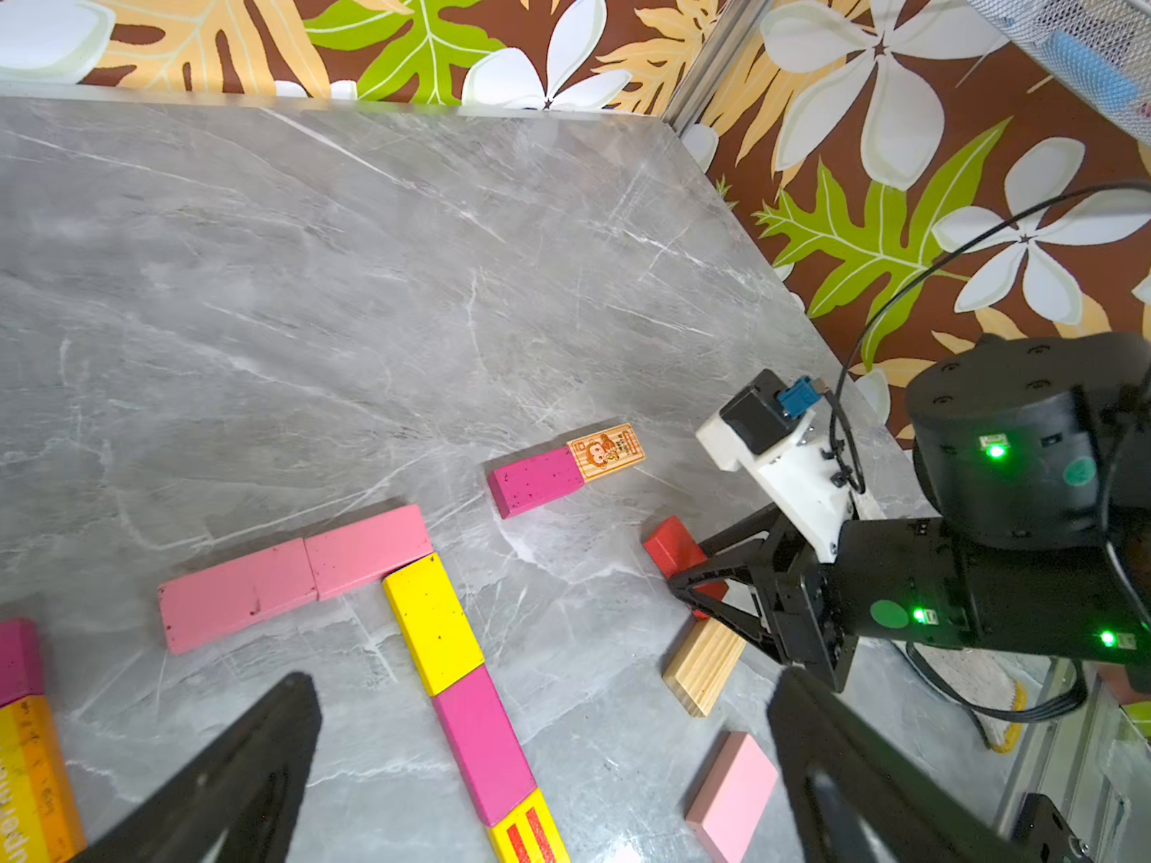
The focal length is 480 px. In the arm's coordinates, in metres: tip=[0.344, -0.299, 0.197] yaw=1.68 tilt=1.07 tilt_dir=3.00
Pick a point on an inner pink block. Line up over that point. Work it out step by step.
Inner pink block: pixel (735, 792)
Where the gripper would land: (391, 728)
Error right in the picture ≈ 0.198 m
Error up in the picture ≈ -0.030 m
Picture right, in the arm's axes = (cos(yaw), sin(yaw)) = (cos(1.68), sin(1.68)) = (-0.109, 0.994)
Picture up, in the arm's axes = (-sin(yaw), cos(yaw)) = (-0.994, -0.109)
Move = error right × picture right + error up × picture up = 0.198 × (-0.109, 0.994) + (-0.030) × (-0.994, -0.109) = (0.008, 0.200) m
New position = tip + move = (0.344, -0.299) + (0.008, 0.200) = (0.352, -0.099) m
Length of the move = √(0.008² + 0.200²) = 0.200 m
Already lined up (within 0.02 m)? 0.200 ≥ 0.02, so no
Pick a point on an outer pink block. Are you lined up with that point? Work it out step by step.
Outer pink block: pixel (481, 735)
Where the gripper would land: (391, 728)
Error right in the picture ≈ 0.042 m
Error up in the picture ≈ -0.004 m
Picture right, in the arm's axes = (cos(yaw), sin(yaw)) = (cos(1.68), sin(1.68)) = (-0.109, 0.994)
Picture up, in the arm's axes = (-sin(yaw), cos(yaw)) = (-0.994, -0.109)
Move = error right × picture right + error up × picture up = 0.042 × (-0.109, 0.994) + (-0.004) × (-0.994, -0.109) = (-0.001, 0.042) m
New position = tip + move = (0.344, -0.299) + (-0.001, 0.042) = (0.343, -0.257) m
Length of the move = √((-0.001)² + 0.042²) = 0.042 m
Lined up (within 0.02 m)? 0.042 ≥ 0.02, so no
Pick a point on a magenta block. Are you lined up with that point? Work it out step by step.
Magenta block: pixel (534, 480)
Where the gripper would land: (391, 728)
Error right in the picture ≈ 0.066 m
Error up in the picture ≈ 0.129 m
Picture right, in the arm's axes = (cos(yaw), sin(yaw)) = (cos(1.68), sin(1.68)) = (-0.109, 0.994)
Picture up, in the arm's axes = (-sin(yaw), cos(yaw)) = (-0.994, -0.109)
Move = error right × picture right + error up × picture up = 0.066 × (-0.109, 0.994) + 0.129 × (-0.994, -0.109) = (-0.135, 0.052) m
New position = tip + move = (0.344, -0.299) + (-0.135, 0.052) = (0.209, -0.247) m
Length of the move = √((-0.135)² + 0.052²) = 0.145 m
Lined up (within 0.02 m)? 0.145 ≥ 0.02, so no
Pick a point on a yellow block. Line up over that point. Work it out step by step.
Yellow block: pixel (438, 633)
Where the gripper would land: (391, 728)
Error right in the picture ≈ 0.015 m
Error up in the picture ≈ 0.039 m
Picture right, in the arm's axes = (cos(yaw), sin(yaw)) = (cos(1.68), sin(1.68)) = (-0.109, 0.994)
Picture up, in the arm's axes = (-sin(yaw), cos(yaw)) = (-0.994, -0.109)
Move = error right × picture right + error up × picture up = 0.015 × (-0.109, 0.994) + 0.039 × (-0.994, -0.109) = (-0.040, 0.011) m
New position = tip + move = (0.344, -0.299) + (-0.040, 0.011) = (0.304, -0.288) m
Length of the move = √((-0.040)² + 0.011²) = 0.041 m
Already lined up (within 0.02 m)? 0.041 ≥ 0.02, so no
